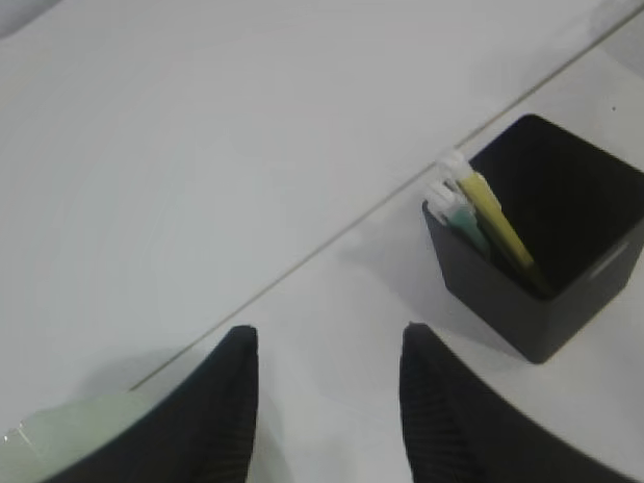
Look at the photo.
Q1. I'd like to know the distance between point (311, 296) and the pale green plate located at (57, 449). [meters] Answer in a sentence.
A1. I get 0.178 metres.

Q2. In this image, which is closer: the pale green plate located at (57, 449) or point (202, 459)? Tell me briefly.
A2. Point (202, 459).

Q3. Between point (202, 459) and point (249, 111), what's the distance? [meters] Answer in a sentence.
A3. I'd say 0.426 metres.

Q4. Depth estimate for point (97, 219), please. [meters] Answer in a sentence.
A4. Point (97, 219) sits about 0.462 metres away.

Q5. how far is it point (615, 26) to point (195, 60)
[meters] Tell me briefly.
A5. 0.379 metres or so.

